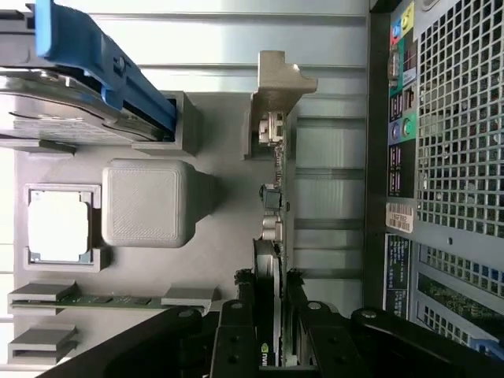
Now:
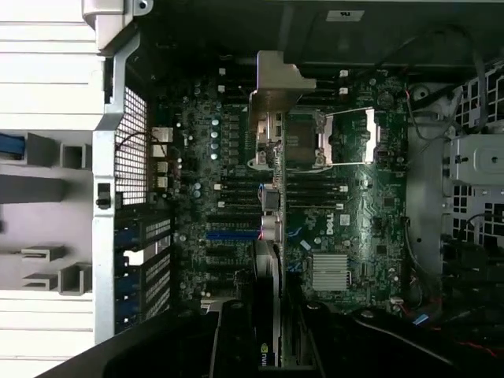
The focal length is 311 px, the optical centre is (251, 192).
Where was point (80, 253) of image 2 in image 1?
hidden
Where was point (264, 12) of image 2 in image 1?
out of view
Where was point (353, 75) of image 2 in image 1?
out of view
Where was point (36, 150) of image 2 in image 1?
[188, 125]
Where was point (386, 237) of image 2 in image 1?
out of view
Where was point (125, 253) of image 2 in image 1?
out of view
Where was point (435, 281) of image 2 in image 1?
out of view
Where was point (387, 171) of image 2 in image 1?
out of view
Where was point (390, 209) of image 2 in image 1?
out of view
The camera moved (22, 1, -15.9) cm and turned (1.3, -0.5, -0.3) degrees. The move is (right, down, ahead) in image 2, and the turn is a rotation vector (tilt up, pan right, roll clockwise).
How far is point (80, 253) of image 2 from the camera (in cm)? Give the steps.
Same point in image 1: hidden, so can't triangulate
Estimated depth ≈ 39.9 cm
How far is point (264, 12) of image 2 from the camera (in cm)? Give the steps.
Same point in image 1: out of view, so can't triangulate
Estimated depth ≈ 26.7 cm
